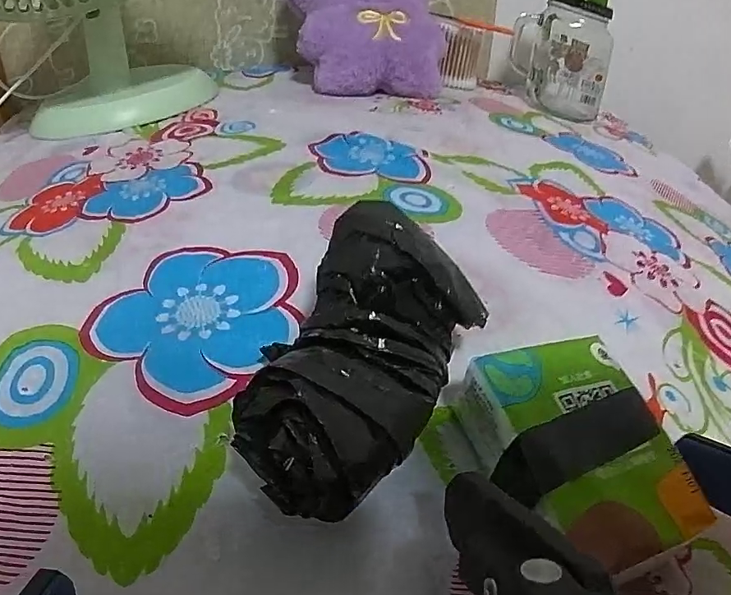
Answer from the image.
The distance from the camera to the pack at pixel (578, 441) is 12 cm.
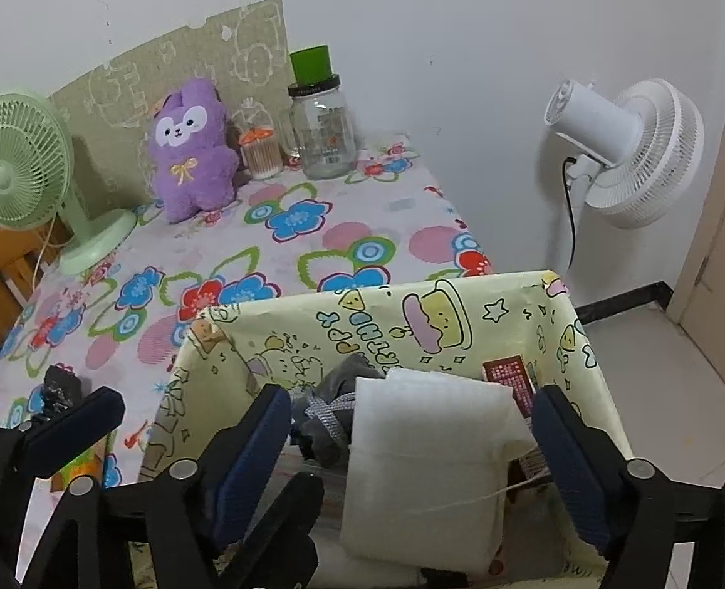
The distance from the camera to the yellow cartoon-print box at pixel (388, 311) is 20 cm.
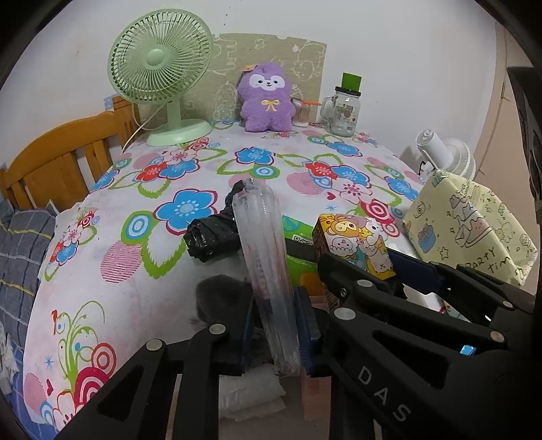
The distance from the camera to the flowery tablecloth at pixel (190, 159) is 35 cm.
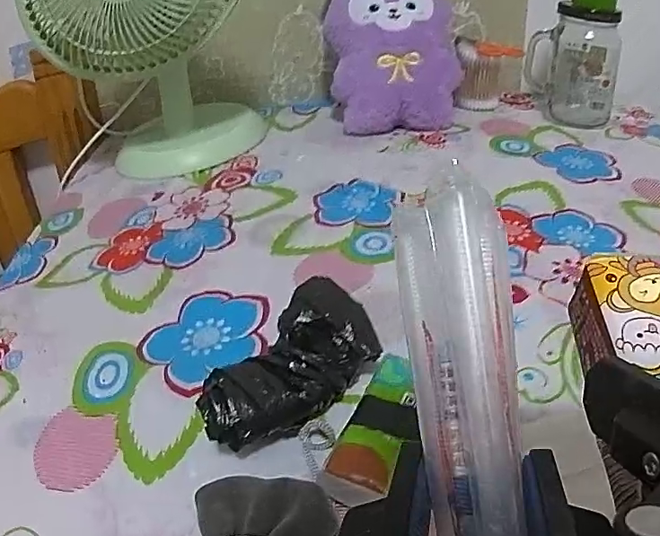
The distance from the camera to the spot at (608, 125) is 59 cm.
